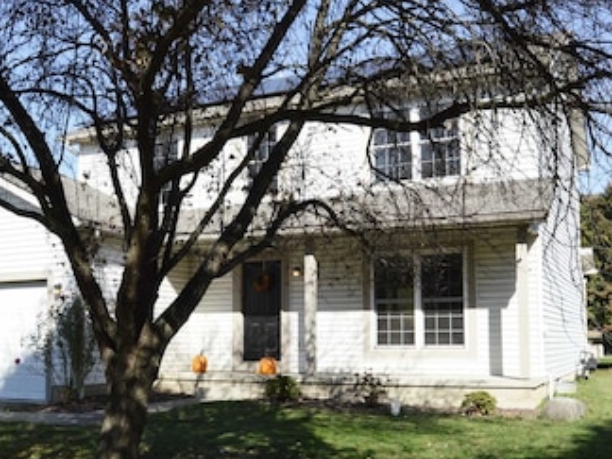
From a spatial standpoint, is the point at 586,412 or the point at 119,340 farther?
the point at 586,412

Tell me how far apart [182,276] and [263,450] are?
30.4 ft

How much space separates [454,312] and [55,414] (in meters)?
7.82

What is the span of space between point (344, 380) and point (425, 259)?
2.96 metres

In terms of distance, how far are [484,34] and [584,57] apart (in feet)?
2.57

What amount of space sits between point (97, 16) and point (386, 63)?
120 inches

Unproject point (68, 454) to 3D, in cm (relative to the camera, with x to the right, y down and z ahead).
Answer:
(-292, 277, 885)

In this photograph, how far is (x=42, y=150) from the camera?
7098mm

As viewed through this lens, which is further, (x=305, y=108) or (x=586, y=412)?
(x=586, y=412)

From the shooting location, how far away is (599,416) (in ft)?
42.5

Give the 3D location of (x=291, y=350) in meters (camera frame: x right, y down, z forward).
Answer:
(-0.31, 2.64, 15.76)

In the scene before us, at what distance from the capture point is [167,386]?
52.6 ft

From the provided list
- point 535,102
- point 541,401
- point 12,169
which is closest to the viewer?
point 535,102

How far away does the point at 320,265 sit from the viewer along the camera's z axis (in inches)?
633

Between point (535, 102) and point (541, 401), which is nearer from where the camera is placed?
point (535, 102)

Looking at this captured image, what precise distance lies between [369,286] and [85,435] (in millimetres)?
7043

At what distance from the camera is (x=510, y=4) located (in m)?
5.19

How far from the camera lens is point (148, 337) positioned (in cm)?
697

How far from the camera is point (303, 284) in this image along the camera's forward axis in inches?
634

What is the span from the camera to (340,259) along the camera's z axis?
15.8 meters

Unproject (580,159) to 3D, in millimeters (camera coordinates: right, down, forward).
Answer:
(2704, -682, 7221)

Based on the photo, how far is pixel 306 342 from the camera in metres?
15.0

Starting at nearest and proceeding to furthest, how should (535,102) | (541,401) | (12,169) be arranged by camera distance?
(535,102), (12,169), (541,401)
